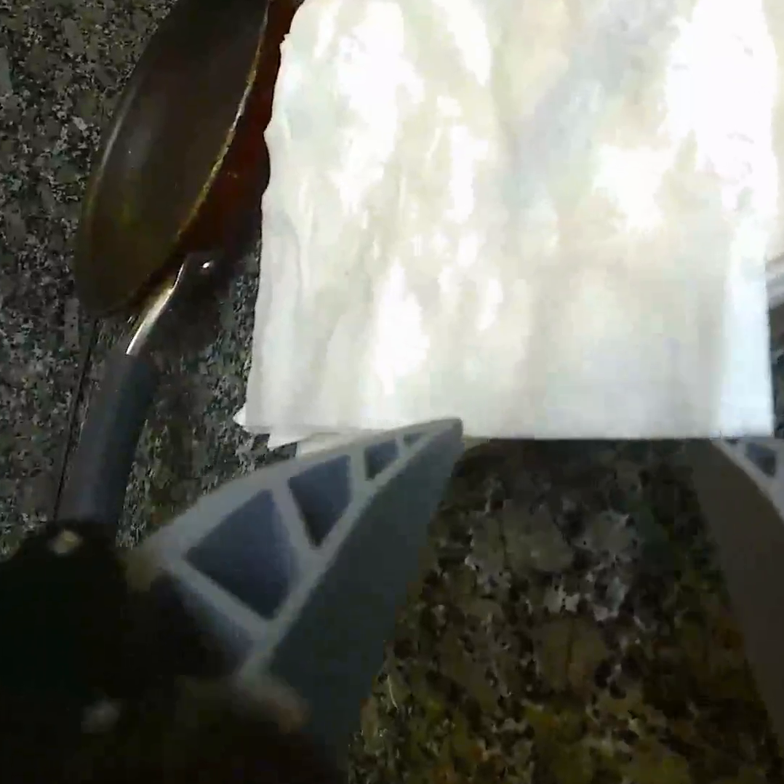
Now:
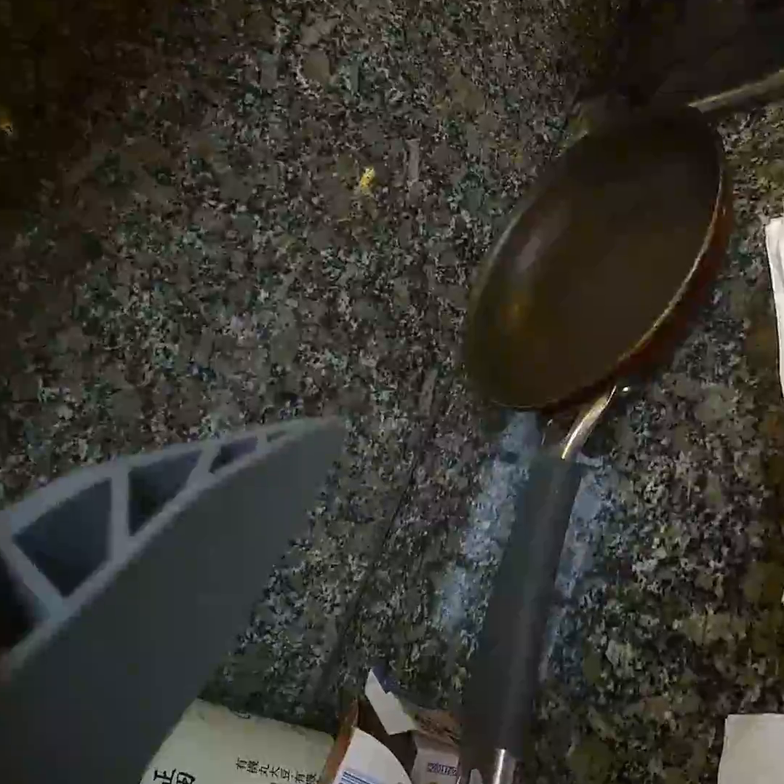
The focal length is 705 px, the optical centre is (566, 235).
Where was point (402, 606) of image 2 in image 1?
hidden
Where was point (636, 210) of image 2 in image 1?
[232, 74]
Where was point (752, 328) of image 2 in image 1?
hidden
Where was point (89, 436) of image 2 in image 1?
out of view
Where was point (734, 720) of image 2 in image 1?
hidden
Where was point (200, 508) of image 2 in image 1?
on the gripper
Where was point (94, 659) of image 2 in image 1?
on the gripper
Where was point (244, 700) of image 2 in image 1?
out of view
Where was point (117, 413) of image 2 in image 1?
out of view
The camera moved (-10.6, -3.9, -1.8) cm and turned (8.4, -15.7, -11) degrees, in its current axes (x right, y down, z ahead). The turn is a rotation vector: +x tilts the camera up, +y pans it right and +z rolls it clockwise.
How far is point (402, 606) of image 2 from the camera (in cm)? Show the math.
Same point in image 1: hidden, so can't triangulate
Depth by eye ≈ 41.6 cm
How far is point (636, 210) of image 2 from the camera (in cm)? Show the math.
Same point in image 1: (232, 74)
Lens distortion: too large to triangulate
Depth by eye ≈ 44.8 cm
